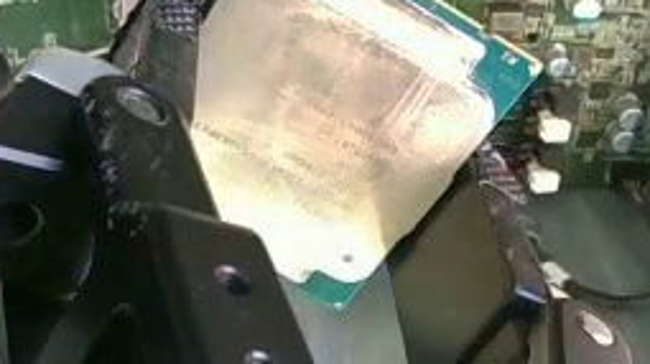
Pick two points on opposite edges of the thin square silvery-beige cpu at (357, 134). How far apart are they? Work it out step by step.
True size: about 4.0 cm
Edges: (199, 34), (445, 190)
Apparent size = sqrt((445 - 199)^2 + (190 - 34)^2) = 291 px
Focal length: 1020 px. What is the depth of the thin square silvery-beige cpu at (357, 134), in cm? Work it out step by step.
Depth = focal length * true size / apparent size = 1020 * 4.0 / 291 = 14.0 cm
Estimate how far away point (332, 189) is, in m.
0.142
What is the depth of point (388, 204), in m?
0.143
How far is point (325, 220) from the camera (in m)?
0.144
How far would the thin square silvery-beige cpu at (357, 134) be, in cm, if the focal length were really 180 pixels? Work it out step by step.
Depth = focal length * true size / apparent size = 180 * 4.0 / 291 = 2.5 cm
